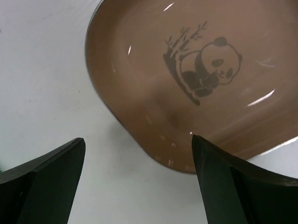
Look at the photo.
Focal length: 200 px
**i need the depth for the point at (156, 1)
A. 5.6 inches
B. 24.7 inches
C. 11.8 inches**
A.

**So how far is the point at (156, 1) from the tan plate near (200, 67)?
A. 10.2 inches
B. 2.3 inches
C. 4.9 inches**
B.

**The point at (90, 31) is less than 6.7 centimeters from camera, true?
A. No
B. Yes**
A.

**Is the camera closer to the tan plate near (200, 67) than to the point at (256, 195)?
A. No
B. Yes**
A.

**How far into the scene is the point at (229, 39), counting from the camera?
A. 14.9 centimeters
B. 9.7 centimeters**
A.

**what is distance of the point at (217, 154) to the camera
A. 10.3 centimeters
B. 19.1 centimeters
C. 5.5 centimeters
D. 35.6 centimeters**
A.

